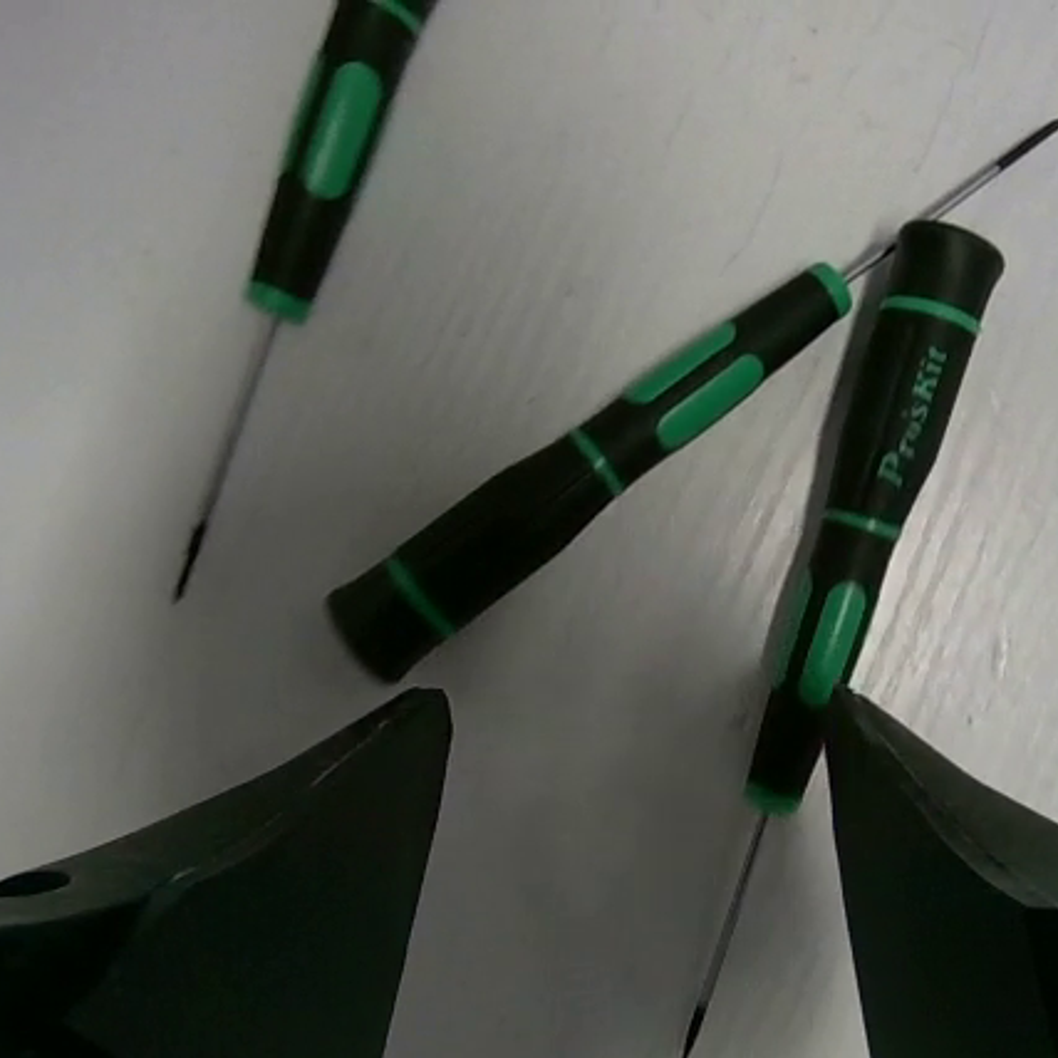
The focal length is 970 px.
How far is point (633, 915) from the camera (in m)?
0.170
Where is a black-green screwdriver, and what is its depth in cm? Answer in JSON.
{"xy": [511, 526], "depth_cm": 15.2}
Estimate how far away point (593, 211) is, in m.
0.162
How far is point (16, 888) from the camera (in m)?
0.076
